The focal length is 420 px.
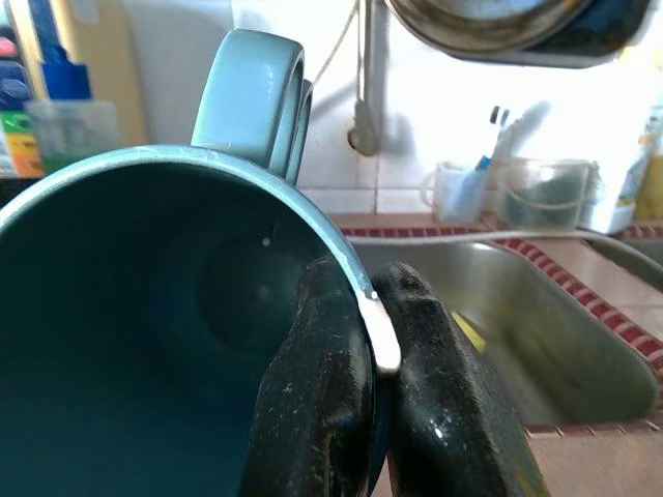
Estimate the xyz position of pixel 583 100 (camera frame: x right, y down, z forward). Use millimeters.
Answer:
(337, -198, 554)

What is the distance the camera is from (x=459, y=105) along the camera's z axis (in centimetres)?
56.5

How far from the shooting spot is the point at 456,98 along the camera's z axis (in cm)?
56.1

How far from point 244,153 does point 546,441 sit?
246 millimetres

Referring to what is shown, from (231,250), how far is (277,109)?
71 millimetres

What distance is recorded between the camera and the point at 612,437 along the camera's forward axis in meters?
0.242

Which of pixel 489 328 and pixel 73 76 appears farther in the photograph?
pixel 489 328

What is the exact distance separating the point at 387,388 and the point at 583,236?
564 mm

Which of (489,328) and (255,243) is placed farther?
(489,328)

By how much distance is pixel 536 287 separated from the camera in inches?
18.62

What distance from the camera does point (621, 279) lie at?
1.429 ft

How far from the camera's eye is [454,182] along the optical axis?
0.546 m

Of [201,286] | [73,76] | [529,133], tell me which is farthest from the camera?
[529,133]

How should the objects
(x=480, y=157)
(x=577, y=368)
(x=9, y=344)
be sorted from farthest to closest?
(x=480, y=157) > (x=577, y=368) > (x=9, y=344)

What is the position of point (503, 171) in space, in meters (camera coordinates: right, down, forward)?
(0.216, -0.097, 0.524)

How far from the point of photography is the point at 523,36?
0.488m

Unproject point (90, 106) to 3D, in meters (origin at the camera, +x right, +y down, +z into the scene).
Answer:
(-0.183, -0.107, 0.310)

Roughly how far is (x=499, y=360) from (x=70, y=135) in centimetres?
50.6

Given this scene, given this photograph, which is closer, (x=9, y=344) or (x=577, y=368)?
(x=9, y=344)

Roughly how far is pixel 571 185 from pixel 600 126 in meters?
0.093

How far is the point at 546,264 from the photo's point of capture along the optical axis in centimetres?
47.2

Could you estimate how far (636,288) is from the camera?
41.8 centimetres

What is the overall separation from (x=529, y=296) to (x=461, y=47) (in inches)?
12.31
